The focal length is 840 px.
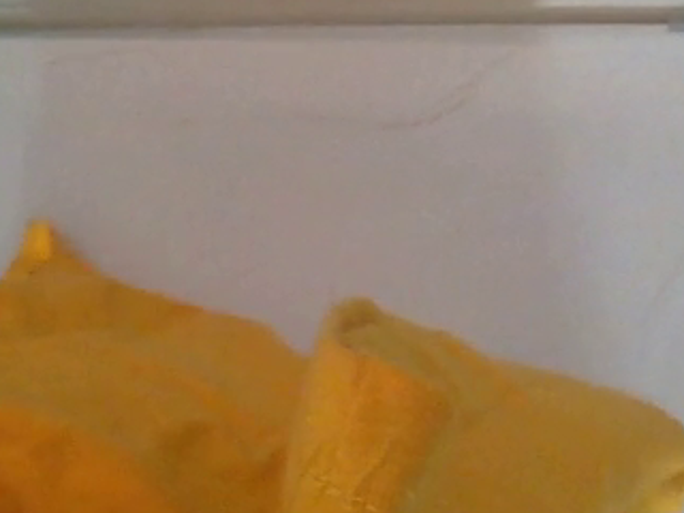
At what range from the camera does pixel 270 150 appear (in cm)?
53.9

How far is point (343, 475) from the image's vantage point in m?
0.092

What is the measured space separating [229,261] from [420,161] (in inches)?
5.10

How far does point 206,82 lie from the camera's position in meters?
0.577

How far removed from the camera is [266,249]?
505mm

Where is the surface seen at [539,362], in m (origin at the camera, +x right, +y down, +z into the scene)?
(0.103, 0.055, 0.440)

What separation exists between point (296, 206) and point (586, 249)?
171mm

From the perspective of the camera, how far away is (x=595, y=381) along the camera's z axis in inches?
16.93

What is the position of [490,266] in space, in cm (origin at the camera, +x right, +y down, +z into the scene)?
(8.2, 0.6, 47.1)

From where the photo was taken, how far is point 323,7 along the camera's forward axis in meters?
0.589

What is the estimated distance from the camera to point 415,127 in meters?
0.525

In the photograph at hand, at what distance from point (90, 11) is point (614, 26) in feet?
1.226

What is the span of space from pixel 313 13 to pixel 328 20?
11 millimetres

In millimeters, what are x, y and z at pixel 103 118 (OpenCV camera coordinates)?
(-165, -95, 580)

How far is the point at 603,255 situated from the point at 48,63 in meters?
0.416

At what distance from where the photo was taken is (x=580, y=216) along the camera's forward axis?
0.475 m

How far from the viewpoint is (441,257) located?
1.574 ft

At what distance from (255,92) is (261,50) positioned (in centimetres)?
3.7

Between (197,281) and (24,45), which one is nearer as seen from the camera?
(197,281)

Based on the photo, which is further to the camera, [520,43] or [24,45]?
[24,45]
